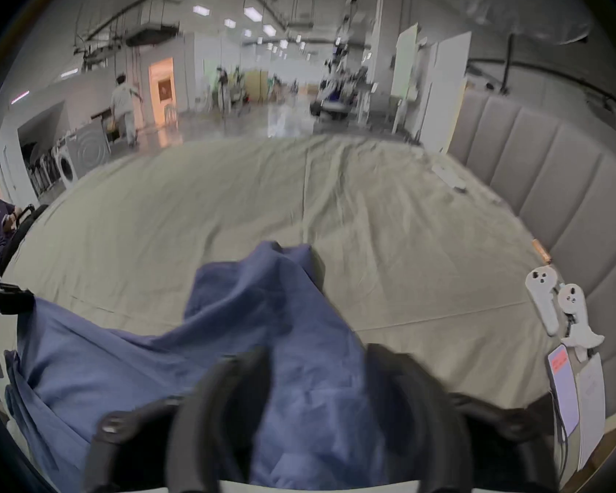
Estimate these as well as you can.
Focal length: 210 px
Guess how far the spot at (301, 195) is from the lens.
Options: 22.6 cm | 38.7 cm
38.7 cm
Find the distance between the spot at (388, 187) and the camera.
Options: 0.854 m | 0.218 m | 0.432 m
0.432 m
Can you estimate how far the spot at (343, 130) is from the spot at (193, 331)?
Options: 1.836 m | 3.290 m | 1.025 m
3.290 m
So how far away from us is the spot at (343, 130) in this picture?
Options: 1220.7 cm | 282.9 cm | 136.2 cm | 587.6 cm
282.9 cm
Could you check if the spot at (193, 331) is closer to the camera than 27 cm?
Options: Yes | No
Yes
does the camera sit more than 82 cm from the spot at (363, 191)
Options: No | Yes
No
